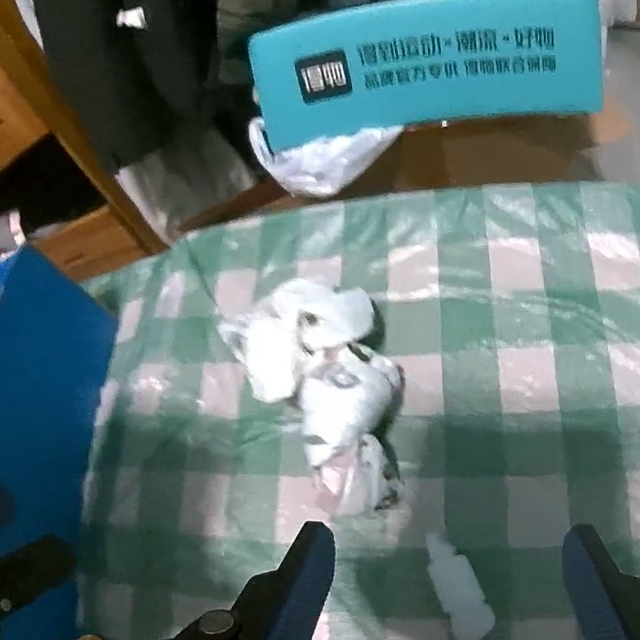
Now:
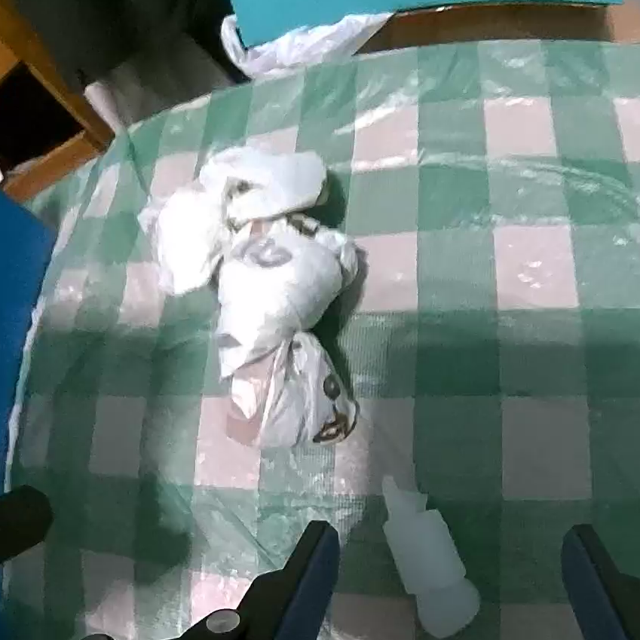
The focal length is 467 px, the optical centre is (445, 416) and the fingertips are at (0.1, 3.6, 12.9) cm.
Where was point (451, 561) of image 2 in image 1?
[474, 590]
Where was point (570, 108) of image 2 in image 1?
[554, 247]
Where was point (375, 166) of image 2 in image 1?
[406, 298]
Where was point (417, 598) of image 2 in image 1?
[451, 618]
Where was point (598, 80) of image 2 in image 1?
[576, 220]
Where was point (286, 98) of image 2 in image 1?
[330, 230]
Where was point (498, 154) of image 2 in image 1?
[500, 289]
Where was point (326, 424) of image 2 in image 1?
[384, 498]
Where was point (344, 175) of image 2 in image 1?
[382, 303]
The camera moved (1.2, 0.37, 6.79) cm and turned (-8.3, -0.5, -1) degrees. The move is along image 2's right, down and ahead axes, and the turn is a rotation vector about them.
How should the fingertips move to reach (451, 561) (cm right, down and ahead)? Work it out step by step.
Same point in image 1: (474, 590)
Lens distortion: too large to triangulate
Estimated depth ≈ 13.6 cm
Right of the camera ≈ 0.2 cm
Down from the camera ≈ 4.4 cm
Offset = (right, down, depth) - fingertips = (0.2, 4.4, 13.6) - (0.1, 3.6, 12.9) = (0.1, 0.8, 0.7) cm
Between the fingers? yes
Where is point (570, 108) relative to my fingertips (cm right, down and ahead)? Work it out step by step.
Same point in image 1: (554, 247)
Lens distortion: too large to triangulate
Estimated depth ≈ 16.8 cm
Right of the camera ≈ 5.5 cm
Down from the camera ≈ -13.6 cm
Offset = (right, down, depth) - fingertips = (5.5, -13.6, 16.8) - (0.1, 3.6, 12.9) = (5.4, -17.2, 3.9) cm
Between the fingers? no
